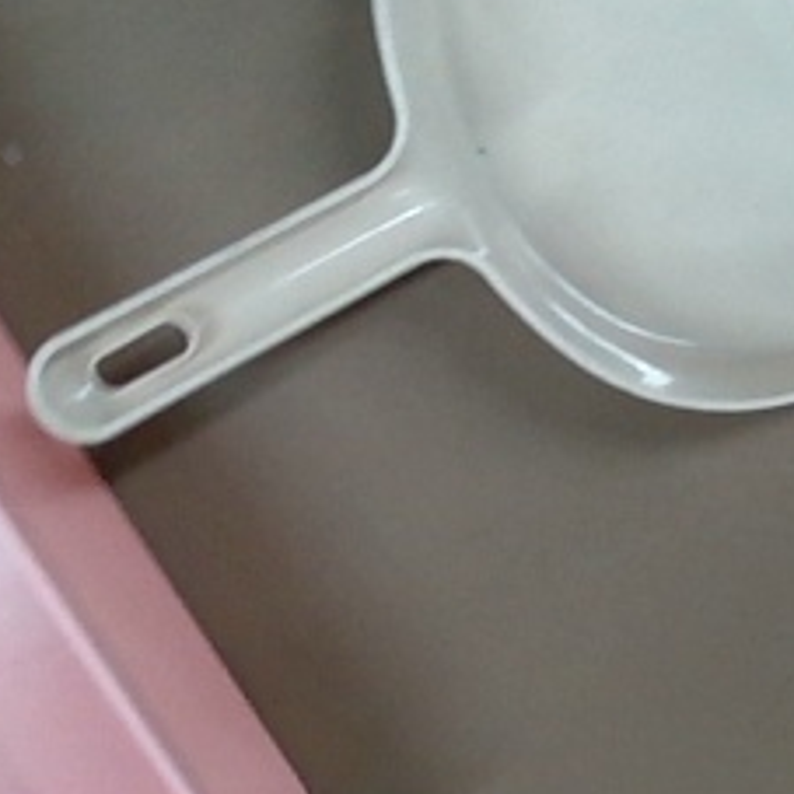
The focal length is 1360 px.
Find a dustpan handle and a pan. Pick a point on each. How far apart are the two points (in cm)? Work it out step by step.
Dustpan handle: at (232, 306), depth ≈ 43.3 cm
Pan: at (690, 131), depth ≈ 44.6 cm
Difference in the image plane ≈ 16.0 cm
Depth difference = 44.6 - 43.3 = 1.3 cm
Total distance = √(difference in the image plane² + depth difference²) = √(16.0² + 1.3²) = 16.1 cm
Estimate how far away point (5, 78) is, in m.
0.45
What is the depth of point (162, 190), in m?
0.45
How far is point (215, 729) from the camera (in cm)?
44.1
